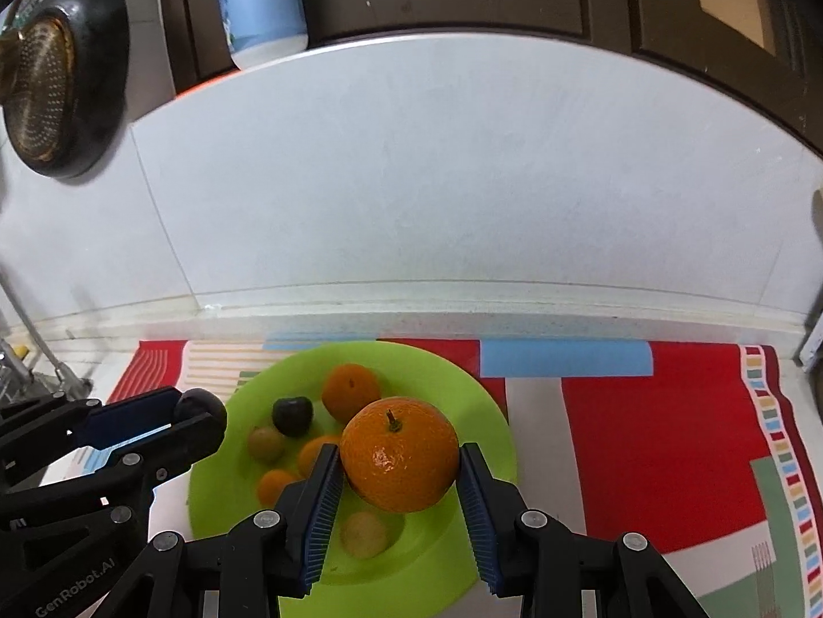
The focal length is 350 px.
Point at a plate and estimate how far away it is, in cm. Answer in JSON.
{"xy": [382, 595], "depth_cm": 15.6}
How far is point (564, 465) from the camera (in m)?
0.211
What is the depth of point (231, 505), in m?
0.200
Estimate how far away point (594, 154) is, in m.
0.179
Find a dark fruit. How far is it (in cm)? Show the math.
Location: (294, 414)
Opposite edges: (292, 398), (292, 437)
Span in pixels = 437 - 398 = 39 px
Physical span: about 2.7 cm
Distance = focal length * physical span / span in pixels = 350 * 2.7 / 39 = 24.2 cm
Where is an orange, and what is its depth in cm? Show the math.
Location: (398, 448)
Opposite edges: (340, 455), (458, 455)
Span in pixels = 458 - 340 = 118 px
Physical span: about 3.8 cm
Distance = focal length * physical span / span in pixels = 350 * 3.8 / 118 = 11.3 cm
